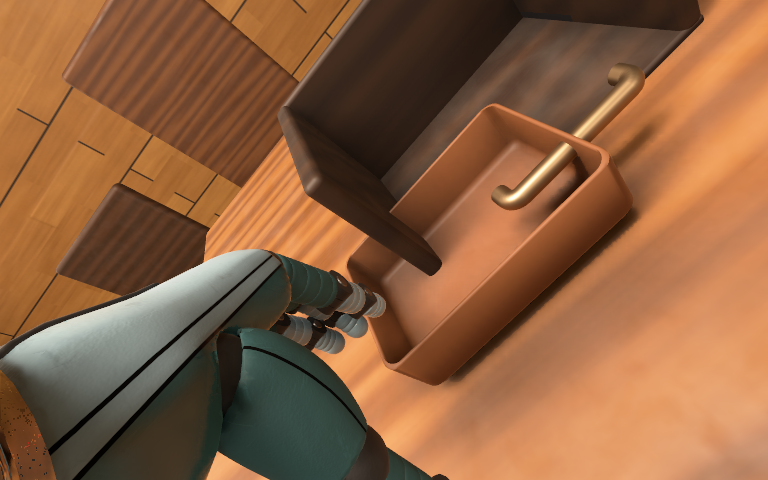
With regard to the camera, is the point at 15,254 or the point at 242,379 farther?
the point at 15,254

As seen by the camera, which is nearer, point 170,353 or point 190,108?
point 170,353

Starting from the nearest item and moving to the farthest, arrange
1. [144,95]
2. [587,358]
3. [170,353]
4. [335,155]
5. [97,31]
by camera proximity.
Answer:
[170,353] < [587,358] < [335,155] < [97,31] < [144,95]

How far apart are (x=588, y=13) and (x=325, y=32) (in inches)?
83.92

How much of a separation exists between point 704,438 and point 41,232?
2.937 m

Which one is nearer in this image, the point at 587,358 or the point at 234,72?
the point at 587,358

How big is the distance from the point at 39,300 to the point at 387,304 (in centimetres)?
305.2

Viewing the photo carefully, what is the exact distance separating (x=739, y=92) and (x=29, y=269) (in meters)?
3.125

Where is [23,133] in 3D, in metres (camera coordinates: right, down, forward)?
(-1.837, -0.543, 1.912)

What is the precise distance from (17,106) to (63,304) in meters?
1.265

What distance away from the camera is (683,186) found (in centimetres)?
19.8

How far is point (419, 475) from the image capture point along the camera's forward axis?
9.4 centimetres

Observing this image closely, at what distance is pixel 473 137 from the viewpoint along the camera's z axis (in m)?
0.268

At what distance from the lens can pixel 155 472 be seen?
0.176ft

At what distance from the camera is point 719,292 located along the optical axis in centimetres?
16.7

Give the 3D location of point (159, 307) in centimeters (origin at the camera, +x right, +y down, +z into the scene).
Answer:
(-4.2, 1.3, 7.0)

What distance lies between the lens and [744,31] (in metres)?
0.214

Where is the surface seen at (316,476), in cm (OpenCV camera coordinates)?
(-1.4, 4.8, 7.7)

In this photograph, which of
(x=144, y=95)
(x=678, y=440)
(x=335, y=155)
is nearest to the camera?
(x=678, y=440)

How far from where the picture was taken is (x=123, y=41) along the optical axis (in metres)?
1.166

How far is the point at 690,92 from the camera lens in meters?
0.219

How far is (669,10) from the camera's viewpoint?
23.0 centimetres

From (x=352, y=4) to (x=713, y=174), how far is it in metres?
2.305
